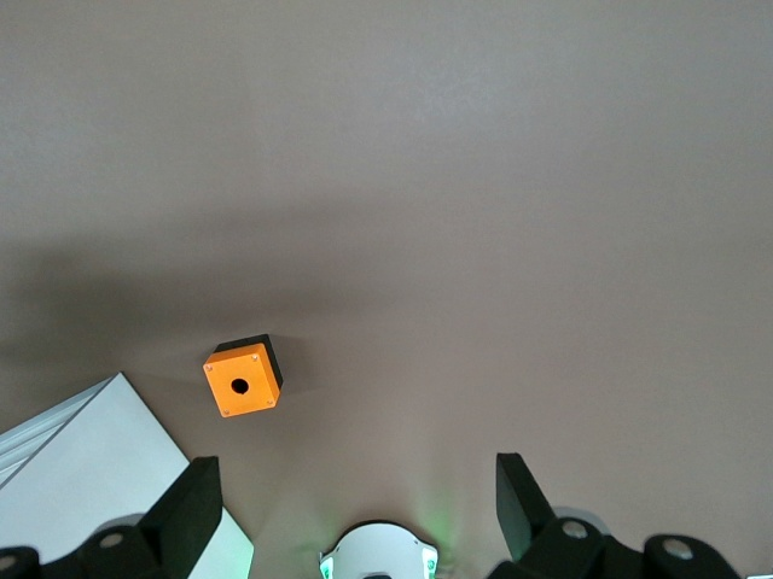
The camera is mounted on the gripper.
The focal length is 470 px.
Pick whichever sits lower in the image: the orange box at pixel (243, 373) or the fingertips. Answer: The fingertips.
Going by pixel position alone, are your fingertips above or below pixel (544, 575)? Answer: Above.
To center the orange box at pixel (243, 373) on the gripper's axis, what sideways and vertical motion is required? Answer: Left by 6.5 in, down by 3.5 in.
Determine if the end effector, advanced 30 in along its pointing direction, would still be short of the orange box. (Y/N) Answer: N.
